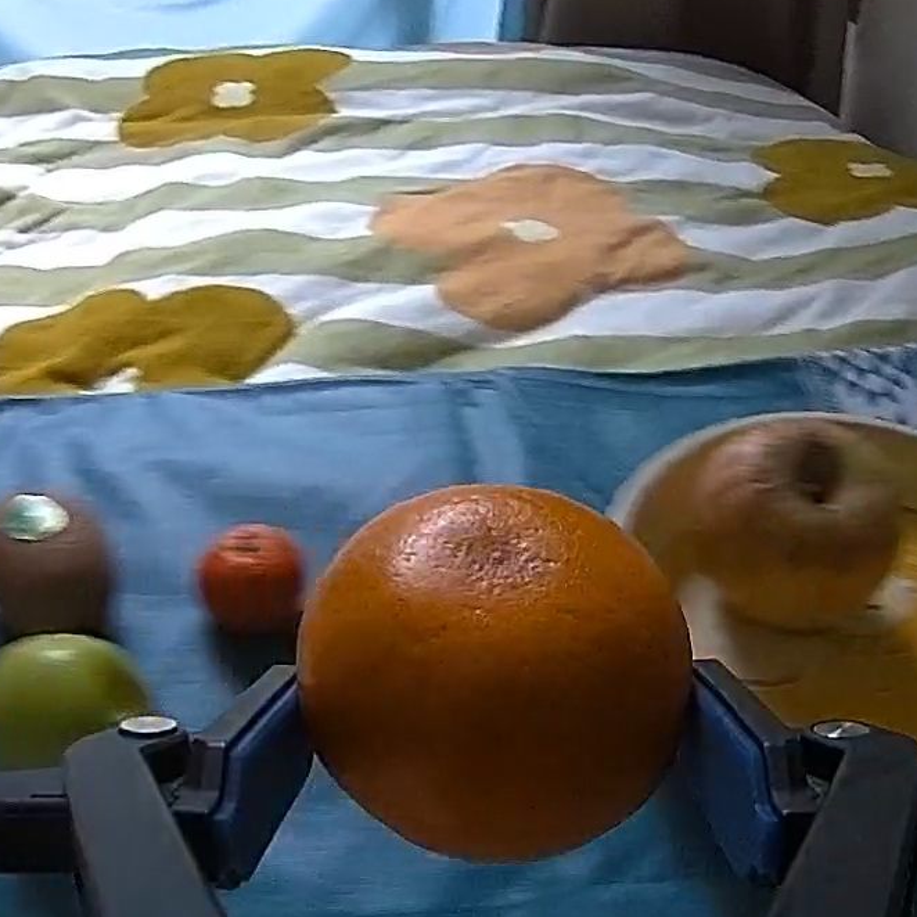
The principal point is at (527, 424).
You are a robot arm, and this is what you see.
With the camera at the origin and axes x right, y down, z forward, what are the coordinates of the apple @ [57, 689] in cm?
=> [-12.5, 6.7, 27.0]
